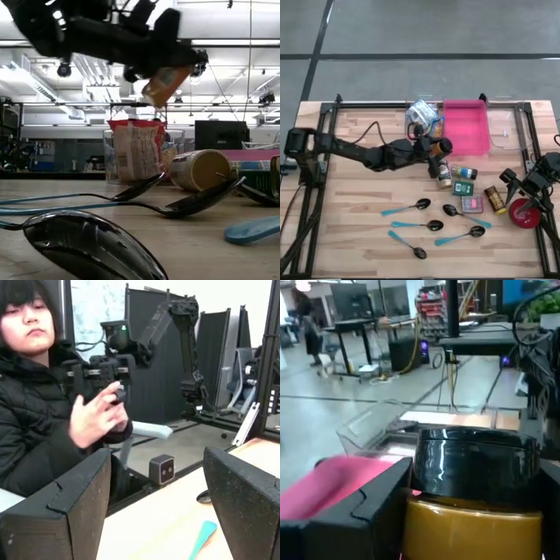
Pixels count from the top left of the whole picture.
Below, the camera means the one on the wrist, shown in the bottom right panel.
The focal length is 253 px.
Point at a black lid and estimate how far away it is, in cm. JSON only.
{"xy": [473, 460], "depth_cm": 7.7}
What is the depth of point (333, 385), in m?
4.200
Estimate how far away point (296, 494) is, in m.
0.362
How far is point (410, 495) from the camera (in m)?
0.086
